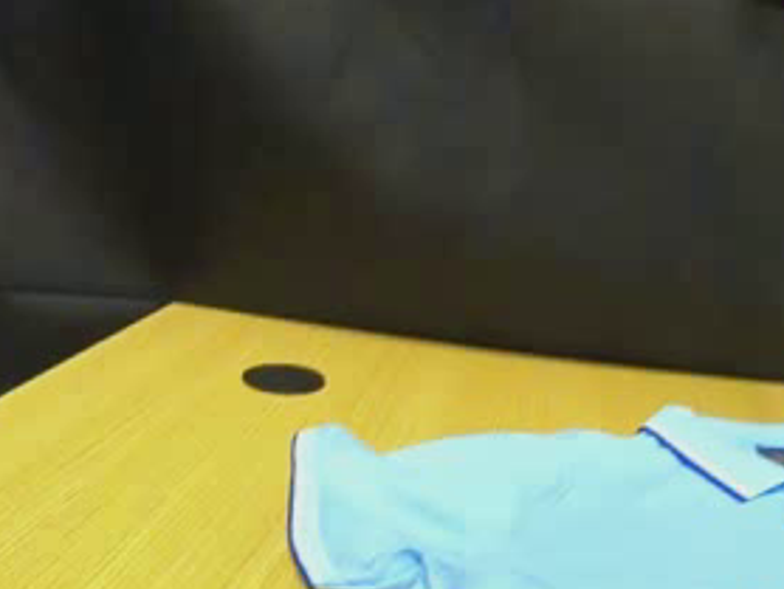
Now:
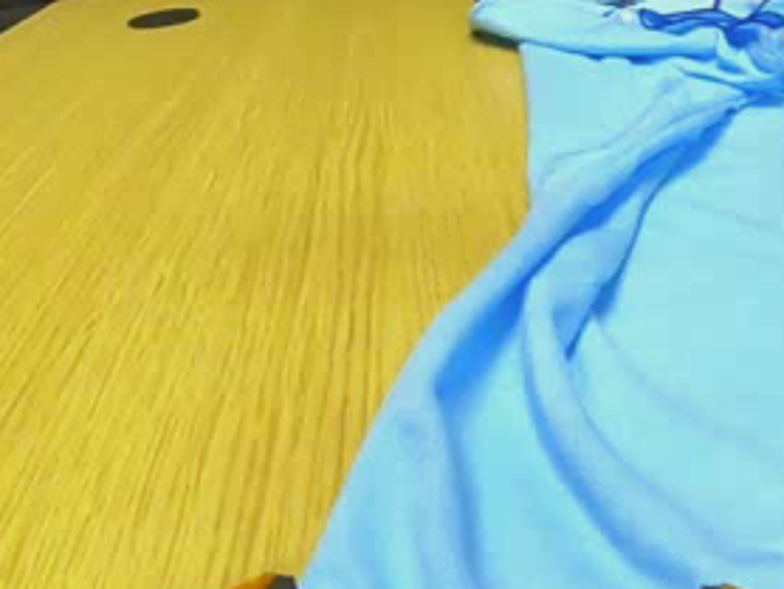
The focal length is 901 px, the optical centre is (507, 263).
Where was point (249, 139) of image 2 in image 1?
out of view
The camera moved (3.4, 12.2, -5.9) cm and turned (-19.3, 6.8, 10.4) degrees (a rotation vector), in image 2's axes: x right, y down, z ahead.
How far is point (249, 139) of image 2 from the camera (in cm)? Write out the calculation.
Same point in image 1: out of view, so can't triangulate
Depth ~ 38.2 cm
